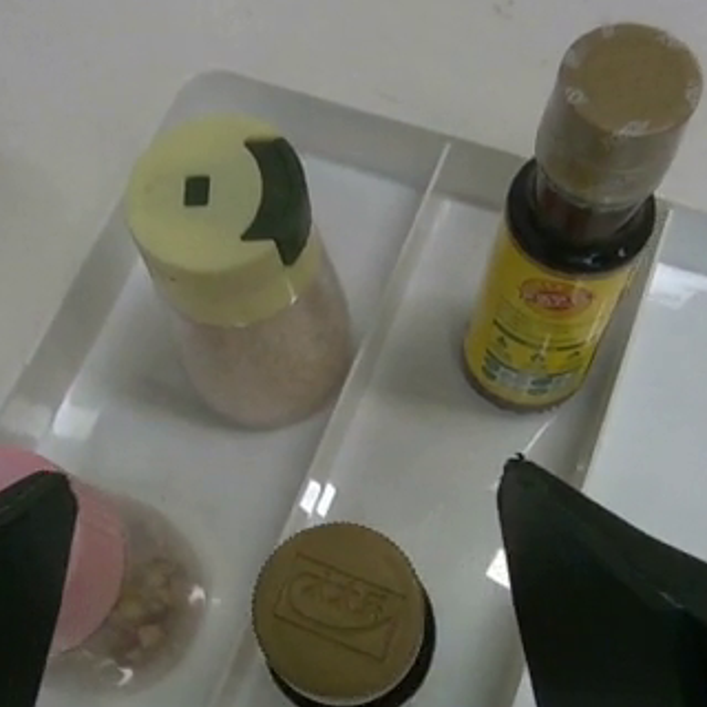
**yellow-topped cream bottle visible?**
yes

